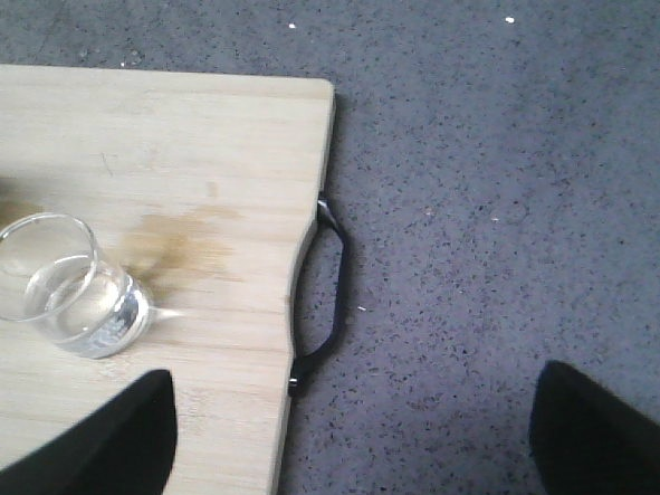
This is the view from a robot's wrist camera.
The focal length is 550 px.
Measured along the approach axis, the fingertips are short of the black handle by 0.131 m.
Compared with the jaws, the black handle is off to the left.
